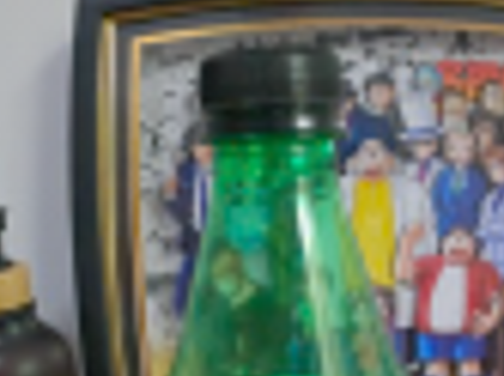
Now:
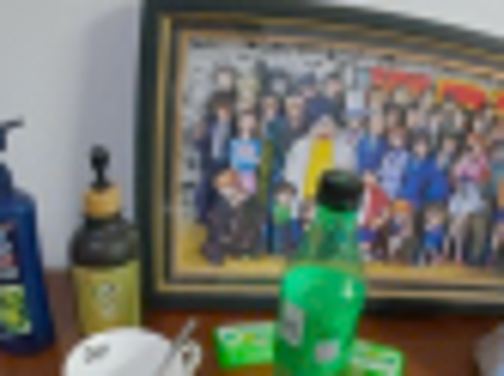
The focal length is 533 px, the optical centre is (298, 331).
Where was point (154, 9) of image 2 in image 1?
[91, 10]
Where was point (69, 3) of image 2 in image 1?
[21, 46]
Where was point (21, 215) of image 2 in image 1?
out of view
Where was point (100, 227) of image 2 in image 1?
out of view
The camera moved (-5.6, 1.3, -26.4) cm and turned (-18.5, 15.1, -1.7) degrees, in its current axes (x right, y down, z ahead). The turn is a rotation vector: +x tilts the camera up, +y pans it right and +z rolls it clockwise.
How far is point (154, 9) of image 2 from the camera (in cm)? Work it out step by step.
In image 1: (91, 10)
Lens distortion: too large to triangulate
Estimated depth ~ 42.7 cm
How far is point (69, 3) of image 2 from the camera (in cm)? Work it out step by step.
In image 1: (21, 46)
Lens distortion: too large to triangulate
Estimated depth ~ 45.7 cm
